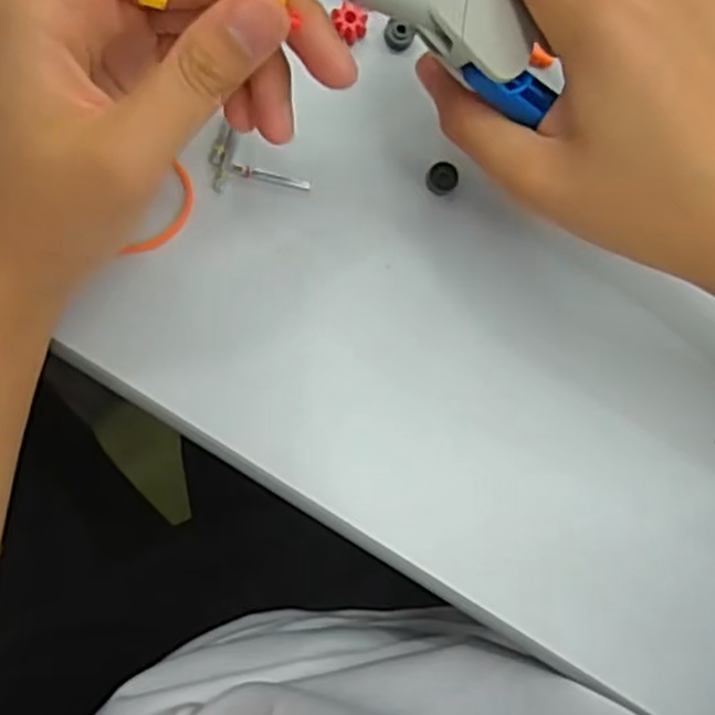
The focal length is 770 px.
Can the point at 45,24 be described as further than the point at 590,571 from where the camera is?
No

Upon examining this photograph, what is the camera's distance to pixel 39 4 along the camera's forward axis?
0.646 feet

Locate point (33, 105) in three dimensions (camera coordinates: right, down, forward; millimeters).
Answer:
(-85, -67, 205)

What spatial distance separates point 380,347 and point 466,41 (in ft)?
0.412

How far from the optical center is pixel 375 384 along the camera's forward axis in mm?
309

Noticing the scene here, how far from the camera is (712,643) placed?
32.2cm

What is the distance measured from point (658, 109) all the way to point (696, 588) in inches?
8.11

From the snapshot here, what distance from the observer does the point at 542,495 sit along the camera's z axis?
1.025ft

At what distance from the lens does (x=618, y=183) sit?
8.82 inches

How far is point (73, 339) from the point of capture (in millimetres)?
289

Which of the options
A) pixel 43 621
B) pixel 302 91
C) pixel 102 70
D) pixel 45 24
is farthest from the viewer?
pixel 43 621

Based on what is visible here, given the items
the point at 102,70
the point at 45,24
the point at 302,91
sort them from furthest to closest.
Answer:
the point at 302,91
the point at 102,70
the point at 45,24

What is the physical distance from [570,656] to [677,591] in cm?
5.4

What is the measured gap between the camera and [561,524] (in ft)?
1.024

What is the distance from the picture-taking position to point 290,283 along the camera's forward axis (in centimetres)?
30.2

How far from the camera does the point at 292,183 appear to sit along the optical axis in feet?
0.989

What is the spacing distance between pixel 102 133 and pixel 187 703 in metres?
0.290

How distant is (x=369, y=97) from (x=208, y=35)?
0.364 ft

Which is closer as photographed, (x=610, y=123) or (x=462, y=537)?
(x=610, y=123)

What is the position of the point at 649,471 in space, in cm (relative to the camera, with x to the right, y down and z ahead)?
(12.1, 4.7, 31.8)

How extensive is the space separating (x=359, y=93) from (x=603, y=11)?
0.117 m

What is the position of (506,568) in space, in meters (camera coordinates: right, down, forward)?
(0.060, 0.084, 0.309)

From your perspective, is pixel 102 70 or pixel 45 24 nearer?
pixel 45 24
